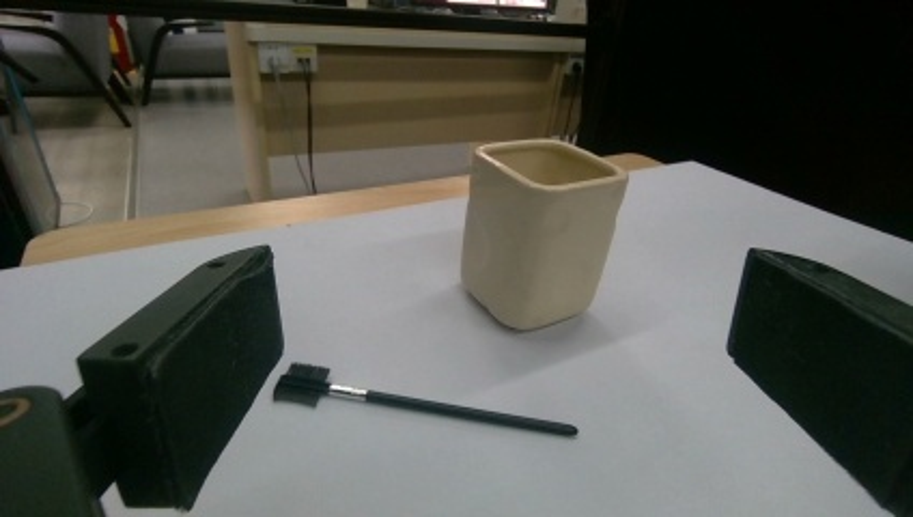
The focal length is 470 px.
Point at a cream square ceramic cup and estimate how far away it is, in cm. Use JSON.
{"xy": [545, 188], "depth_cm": 26.0}
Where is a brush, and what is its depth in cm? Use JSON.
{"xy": [302, 386], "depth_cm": 25.8}
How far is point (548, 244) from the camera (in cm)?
27.7
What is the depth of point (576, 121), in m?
2.108
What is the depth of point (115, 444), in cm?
6.0
